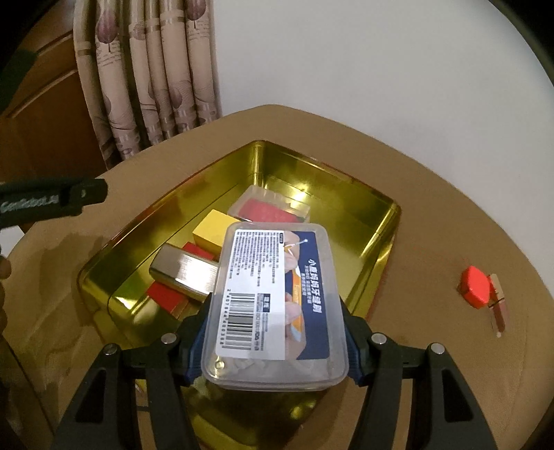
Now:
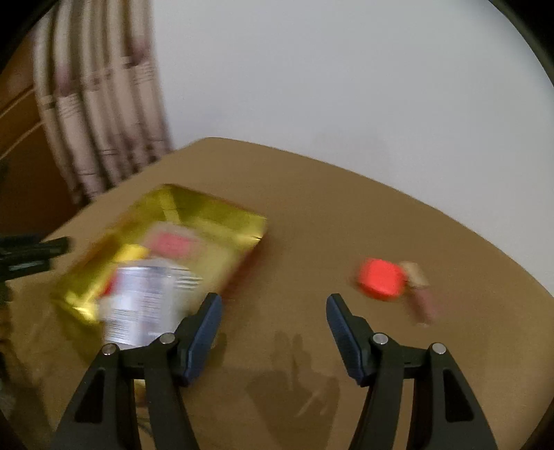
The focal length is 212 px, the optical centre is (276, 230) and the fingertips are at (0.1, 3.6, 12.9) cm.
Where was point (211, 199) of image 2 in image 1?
[312, 165]
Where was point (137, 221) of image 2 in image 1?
[210, 182]
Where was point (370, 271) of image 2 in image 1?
[472, 280]
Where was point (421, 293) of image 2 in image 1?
[500, 304]
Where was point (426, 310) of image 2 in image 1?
[504, 321]
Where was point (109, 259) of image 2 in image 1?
[162, 229]
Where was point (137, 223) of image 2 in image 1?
[207, 186]
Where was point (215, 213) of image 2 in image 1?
[314, 184]
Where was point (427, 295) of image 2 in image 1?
[503, 306]
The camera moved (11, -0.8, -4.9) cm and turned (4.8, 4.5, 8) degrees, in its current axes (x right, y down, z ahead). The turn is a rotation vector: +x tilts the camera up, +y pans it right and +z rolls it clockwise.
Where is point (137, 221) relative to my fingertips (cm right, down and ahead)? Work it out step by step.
Match in image 1: (210, 182)
Lens distortion: too large to triangulate
Depth ≈ 25.8 cm
Right of the camera ≈ -20.1 cm
Down from the camera ≈ -1.3 cm
From the fingertips = (right, down, depth) − fingertips = (-20.1, -1.3, 25.8) − (0.1, 3.6, 12.9) = (-20.2, -4.9, 12.9) cm
If I closed now, would that point be between the fingertips? no
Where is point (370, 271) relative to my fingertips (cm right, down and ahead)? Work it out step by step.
Match in image 1: (472, 280)
Lens distortion: too large to triangulate
Depth ≈ 21.8 cm
Right of the camera ≈ 10.6 cm
Down from the camera ≈ 4.6 cm
From the fingertips = (right, down, depth) − fingertips = (10.6, 4.6, 21.8) − (0.1, 3.6, 12.9) = (10.5, 1.0, 8.9) cm
If I closed now, would that point be between the fingertips? no
